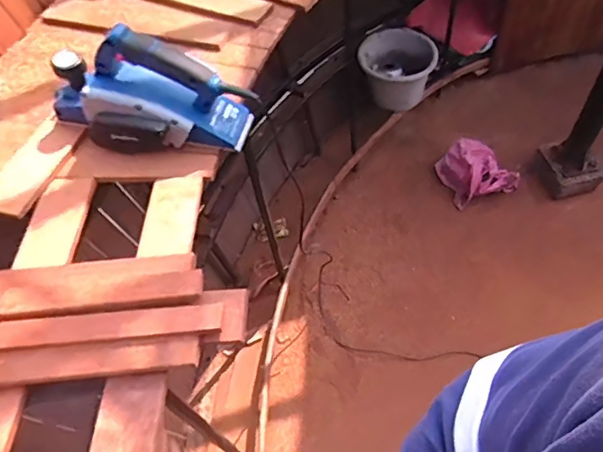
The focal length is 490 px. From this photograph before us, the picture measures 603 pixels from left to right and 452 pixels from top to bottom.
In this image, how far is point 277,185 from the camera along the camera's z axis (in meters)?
1.783

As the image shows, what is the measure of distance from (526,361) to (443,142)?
1.708 m

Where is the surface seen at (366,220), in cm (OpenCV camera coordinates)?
(23.3, -1.6, 167.8)

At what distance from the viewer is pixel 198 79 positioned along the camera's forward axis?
70.3cm

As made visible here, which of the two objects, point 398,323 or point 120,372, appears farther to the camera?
point 398,323

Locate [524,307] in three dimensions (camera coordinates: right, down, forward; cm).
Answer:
(77.5, 28.3, 158.6)

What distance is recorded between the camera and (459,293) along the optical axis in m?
1.534

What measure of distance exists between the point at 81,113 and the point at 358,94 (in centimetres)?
112.9

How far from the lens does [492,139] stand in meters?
2.016

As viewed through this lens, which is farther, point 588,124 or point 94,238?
point 588,124

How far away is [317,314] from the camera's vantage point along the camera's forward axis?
1.505 meters

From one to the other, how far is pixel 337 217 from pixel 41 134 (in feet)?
3.337

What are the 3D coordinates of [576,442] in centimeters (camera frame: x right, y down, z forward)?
(11.8, 9.3, 19.0)

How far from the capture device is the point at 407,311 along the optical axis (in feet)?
4.863

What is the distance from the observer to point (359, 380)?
1.377m

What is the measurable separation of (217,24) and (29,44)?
0.311m

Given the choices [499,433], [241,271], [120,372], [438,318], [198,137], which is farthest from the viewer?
[241,271]

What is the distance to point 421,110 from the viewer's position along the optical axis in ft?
6.179

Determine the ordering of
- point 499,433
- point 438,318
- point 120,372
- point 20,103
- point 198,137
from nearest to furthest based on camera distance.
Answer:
point 499,433
point 120,372
point 198,137
point 20,103
point 438,318

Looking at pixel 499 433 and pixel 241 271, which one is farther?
pixel 241 271

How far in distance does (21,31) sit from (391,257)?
1.073 meters

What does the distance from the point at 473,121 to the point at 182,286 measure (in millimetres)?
1705

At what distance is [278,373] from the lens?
55.43 inches
